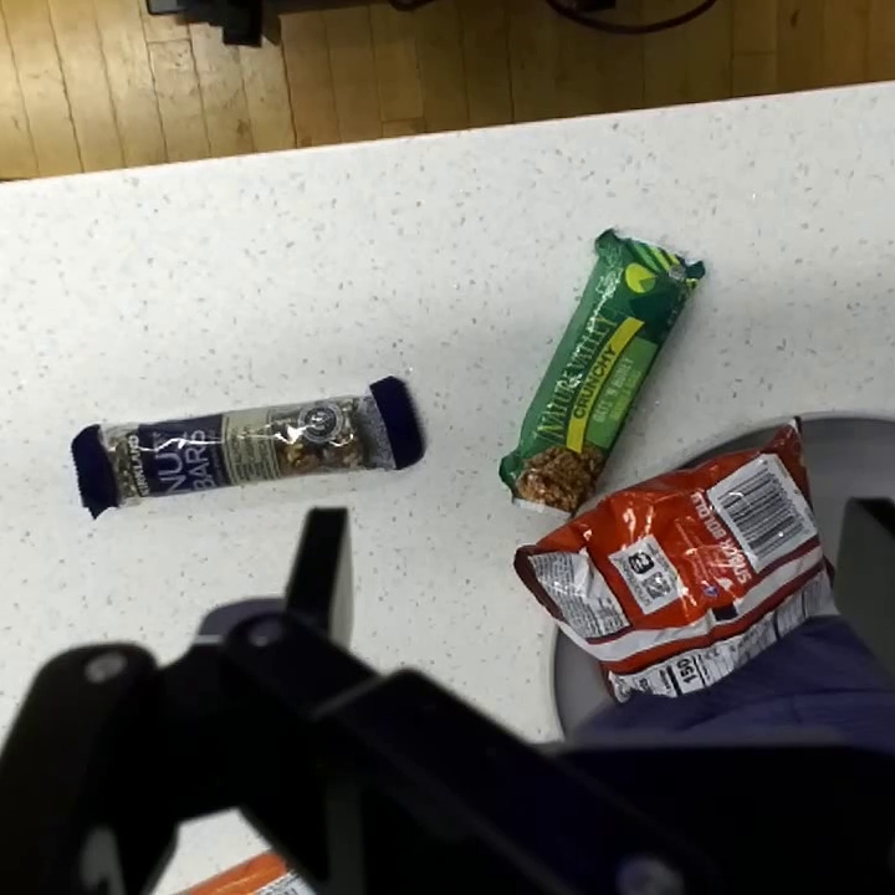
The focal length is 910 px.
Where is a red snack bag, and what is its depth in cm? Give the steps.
Pixel: (679, 576)
Edge pixels: (562, 628), (815, 528)
Span in pixels = sqrt((815 - 562)**2 + (628 - 528)**2) = 272 px
Physical span ~ 11.4 cm
Depth = focal length * physical span / span in pixels = 910 * 11.4 / 272 = 38.1 cm
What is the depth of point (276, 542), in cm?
45.5
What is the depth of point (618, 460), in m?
0.442
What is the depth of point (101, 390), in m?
0.430
